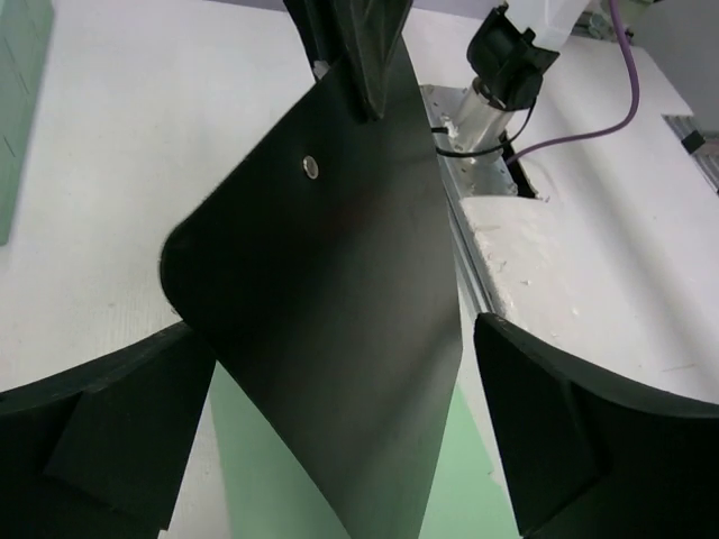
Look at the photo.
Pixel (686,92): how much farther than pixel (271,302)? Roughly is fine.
75 cm

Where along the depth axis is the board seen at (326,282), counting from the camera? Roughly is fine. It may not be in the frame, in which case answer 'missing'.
15 cm

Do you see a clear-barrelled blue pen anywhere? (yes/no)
no

